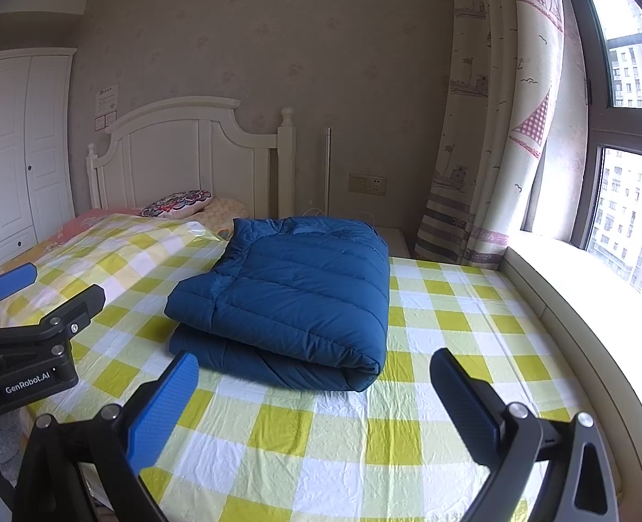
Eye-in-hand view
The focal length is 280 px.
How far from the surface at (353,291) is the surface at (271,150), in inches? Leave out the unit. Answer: 44.6
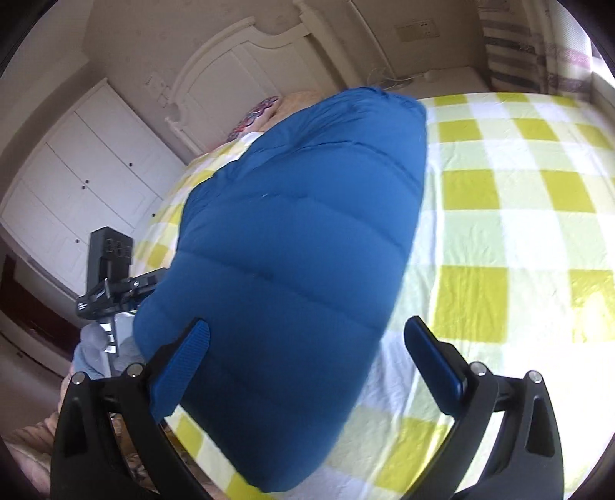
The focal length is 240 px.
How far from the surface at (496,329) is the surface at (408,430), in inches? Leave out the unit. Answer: 3.7
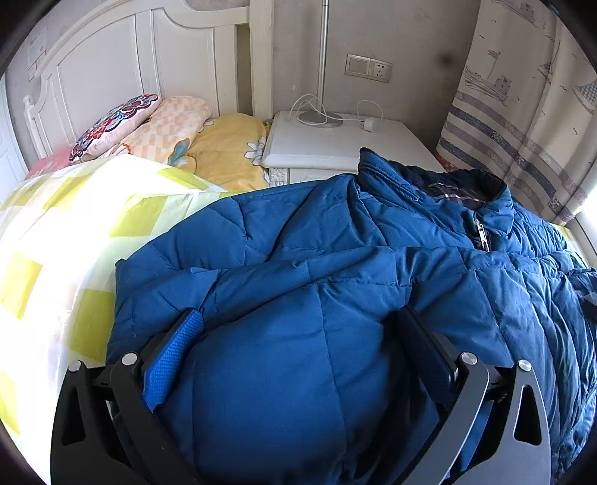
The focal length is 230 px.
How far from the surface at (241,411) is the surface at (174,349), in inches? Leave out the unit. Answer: 1.5
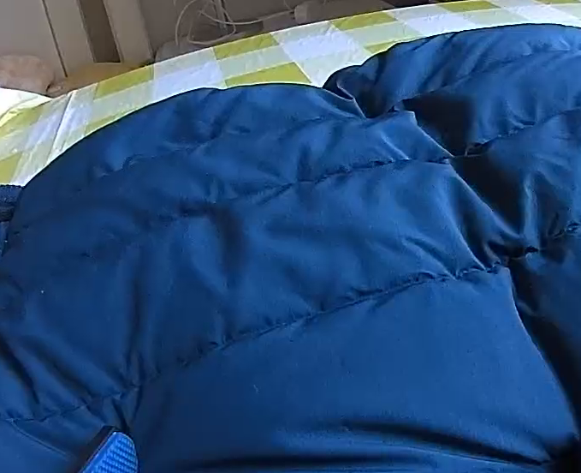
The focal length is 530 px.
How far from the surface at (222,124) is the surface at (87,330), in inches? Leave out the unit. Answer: 3.9
